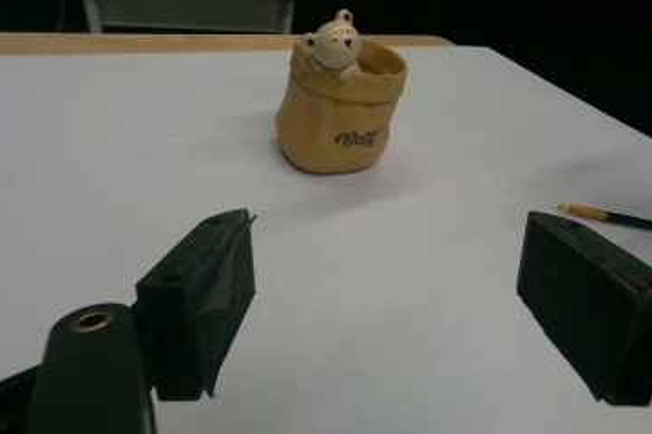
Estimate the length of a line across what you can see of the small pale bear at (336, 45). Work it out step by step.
Physical size ≈ 3.2 cm
Edge pixels: (322, 25), (355, 73)
Size in the image = sqrt((355 - 322)^2 + (73 - 25)^2) = 58 px
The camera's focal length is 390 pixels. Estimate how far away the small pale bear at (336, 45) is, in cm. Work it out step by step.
Distance = focal length * physical size / size in the image = 390 * 3.2 / 58 = 21.5 cm
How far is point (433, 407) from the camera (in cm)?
17.5
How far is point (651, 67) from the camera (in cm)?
72.2
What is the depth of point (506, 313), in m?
0.228
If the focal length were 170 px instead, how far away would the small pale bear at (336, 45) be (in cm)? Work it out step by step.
Distance = focal length * physical size / size in the image = 170 * 3.2 / 58 = 9.4 cm
